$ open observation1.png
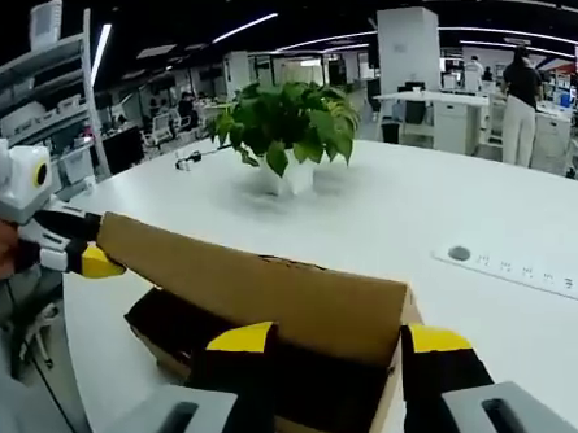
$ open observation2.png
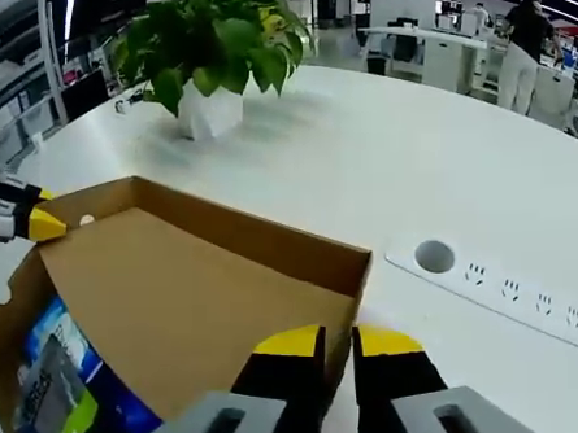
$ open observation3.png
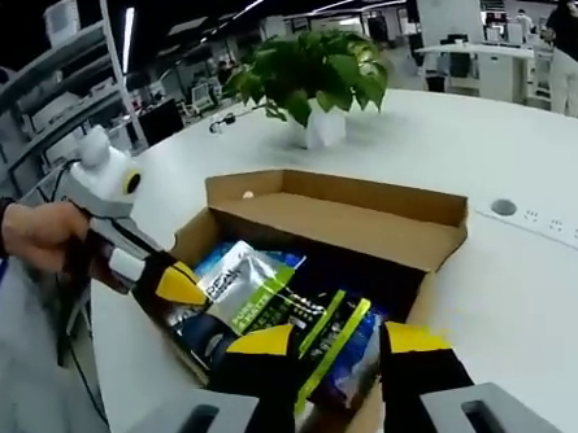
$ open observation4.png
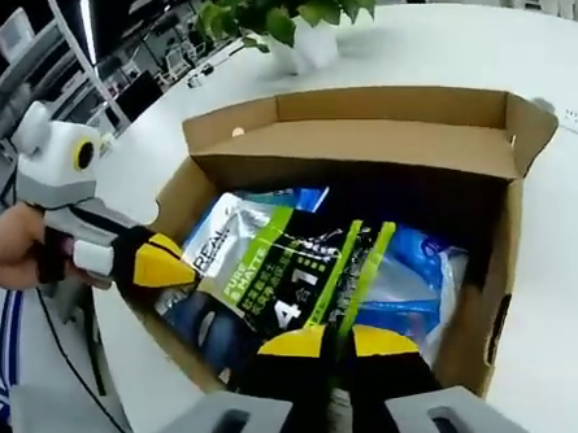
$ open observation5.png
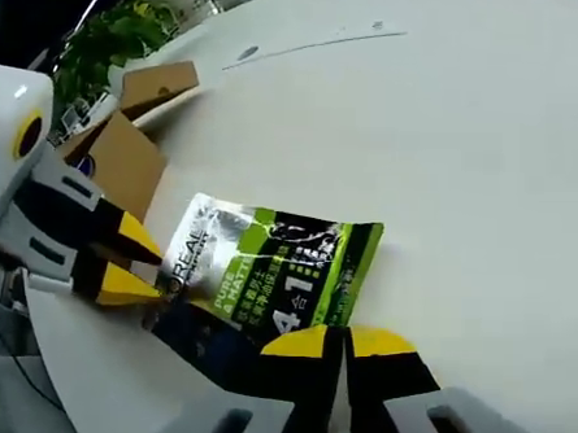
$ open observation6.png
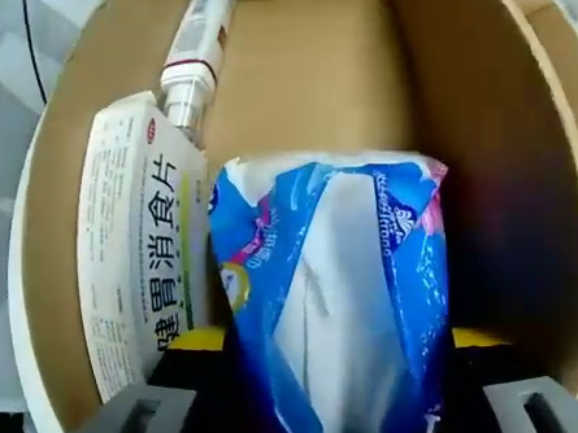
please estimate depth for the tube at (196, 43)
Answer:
12.2 cm.
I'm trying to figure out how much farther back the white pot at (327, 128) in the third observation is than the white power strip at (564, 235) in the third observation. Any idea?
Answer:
40.4 cm.
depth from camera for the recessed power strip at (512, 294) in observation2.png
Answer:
18.4 cm.
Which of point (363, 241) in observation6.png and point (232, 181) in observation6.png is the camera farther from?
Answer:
Point (232, 181) in observation6.png.
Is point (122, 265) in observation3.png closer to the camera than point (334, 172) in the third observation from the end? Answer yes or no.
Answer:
No.
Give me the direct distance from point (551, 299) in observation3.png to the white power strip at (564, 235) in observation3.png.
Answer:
11.3 cm.
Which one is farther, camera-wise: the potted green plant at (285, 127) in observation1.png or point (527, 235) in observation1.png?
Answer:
The potted green plant at (285, 127) in observation1.png.
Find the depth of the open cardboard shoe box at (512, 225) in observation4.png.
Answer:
8.7 cm.
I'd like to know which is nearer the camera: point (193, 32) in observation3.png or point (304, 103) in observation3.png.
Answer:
Point (304, 103) in observation3.png.
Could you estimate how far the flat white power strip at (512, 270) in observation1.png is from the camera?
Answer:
32.5 cm.
